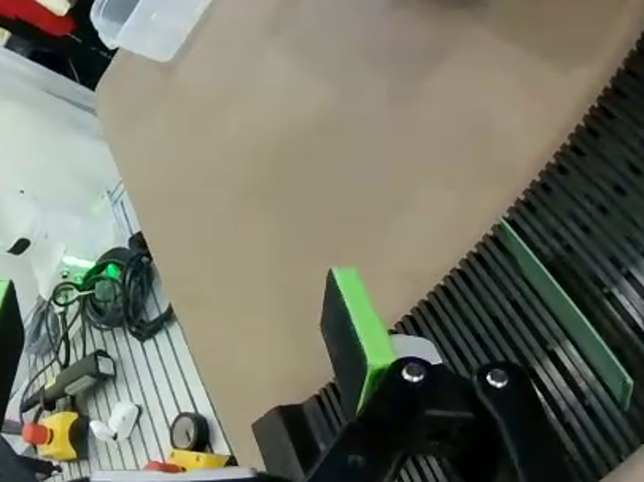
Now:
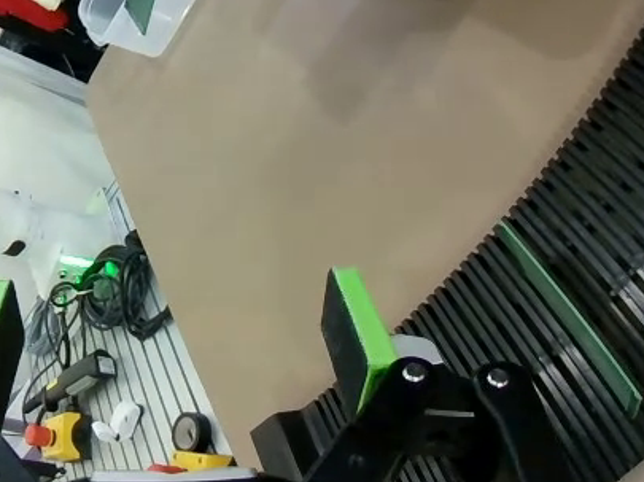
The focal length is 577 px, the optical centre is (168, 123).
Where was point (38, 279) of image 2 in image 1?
[40, 278]
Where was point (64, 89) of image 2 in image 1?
[69, 95]
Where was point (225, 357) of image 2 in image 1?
[227, 353]
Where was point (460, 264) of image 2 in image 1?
[459, 262]
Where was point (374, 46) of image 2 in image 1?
[381, 54]
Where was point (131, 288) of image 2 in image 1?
[132, 290]
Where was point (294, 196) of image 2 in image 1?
[300, 197]
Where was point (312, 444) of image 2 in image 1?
[313, 438]
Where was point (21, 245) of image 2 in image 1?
[25, 243]
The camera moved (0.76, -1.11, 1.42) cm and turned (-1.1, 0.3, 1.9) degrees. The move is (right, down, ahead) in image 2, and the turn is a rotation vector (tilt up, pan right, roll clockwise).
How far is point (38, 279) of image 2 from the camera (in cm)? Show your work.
Match in image 1: (40, 278)
Lens distortion: small
Without the rotation = (40, 278) rotated by (1.1, -0.3, -1.9) degrees = (42, 271)
Parallax in y = 271 - 279 = -8 px, too small to triangulate
Depth by eye ≈ 101.2 cm
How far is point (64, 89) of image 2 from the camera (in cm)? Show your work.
Match in image 1: (69, 95)
Lens distortion: small
Without the rotation = (69, 95) rotated by (1.1, -0.3, -1.9) degrees = (65, 87)
Parallax in y = 87 - 89 = -2 px, too small to triangulate
Depth by eye ≈ 242.8 cm
